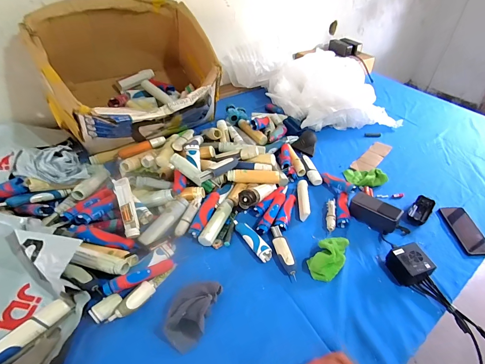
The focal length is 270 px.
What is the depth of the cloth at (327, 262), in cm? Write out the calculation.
Endpoints: (343, 237), (314, 280)
Actual size ≈ 11.9 cm
Apparent size = sqrt((343 - 314)^2 + (280 - 237)^2) = 52 px
Depth = focal length * actual size / apparent size = 270 * 11.9 / 52 = 61.8 cm
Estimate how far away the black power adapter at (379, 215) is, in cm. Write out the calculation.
Endpoints: (349, 202), (398, 224)
Actual size ≈ 14.1 cm
Apparent size = sqrt((398 - 349)^2 + (224 - 202)^2) = 54 px
Depth = focal length * actual size / apparent size = 270 * 14.1 / 54 = 70.5 cm
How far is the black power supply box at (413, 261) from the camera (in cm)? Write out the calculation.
Endpoints: (394, 247), (420, 281)
Actual size ≈ 9.9 cm
Apparent size = sqrt((420 - 394)^2 + (281 - 247)^2) = 43 px
Depth = focal length * actual size / apparent size = 270 * 9.9 / 43 = 62.2 cm
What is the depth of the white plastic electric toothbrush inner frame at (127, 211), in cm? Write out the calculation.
Endpoints: (120, 178), (135, 238)
Actual size ≈ 14.4 cm
Apparent size = sqrt((135 - 120)^2 + (238 - 178)^2) = 62 px
Depth = focal length * actual size / apparent size = 270 * 14.4 / 62 = 62.7 cm
